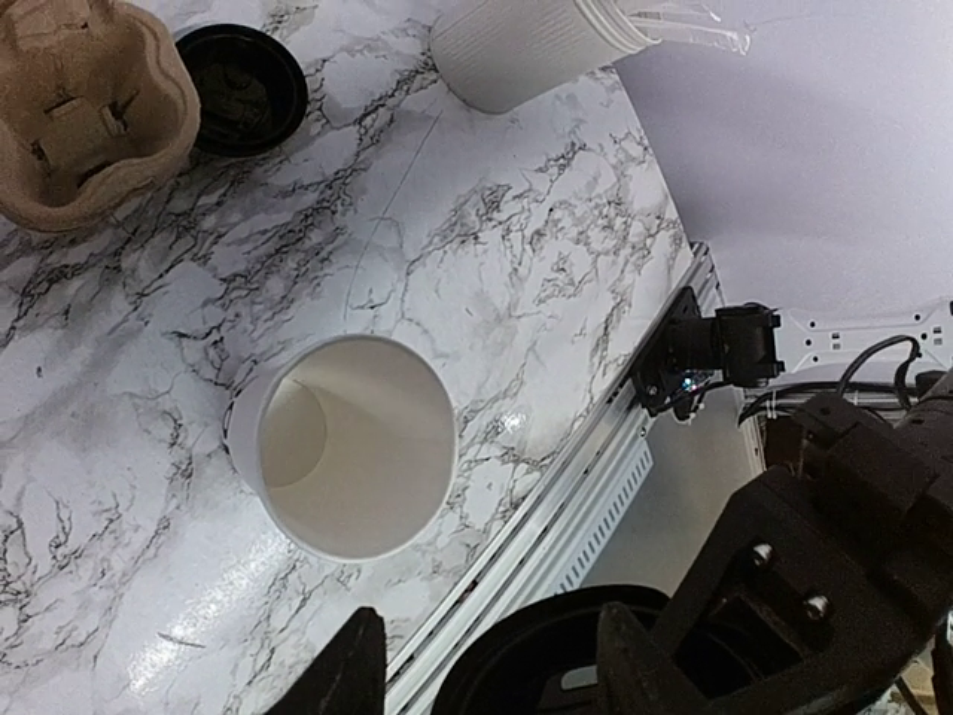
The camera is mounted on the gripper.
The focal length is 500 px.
1. From the camera's spot, on which side of the ribbed white cylinder seen at (521, 45) should I tell someone to look for the brown pulp cup carrier seen at (82, 112), right or left?
left
2. Suppose someone insists the ribbed white cylinder seen at (521, 45) is not closer to the camera than the brown pulp cup carrier seen at (82, 112). Are they wrong or right?
right
3. From the camera's view, which side of the ribbed white cylinder seen at (521, 45) faces away from the round black lid seen at (244, 93), left or right, so a sideways reach there won't hit the round black lid seen at (244, 93)?
right
4. From the camera's view, which of the two is not the leftmost: the round black lid seen at (244, 93) or the brown pulp cup carrier seen at (82, 112)?
the round black lid
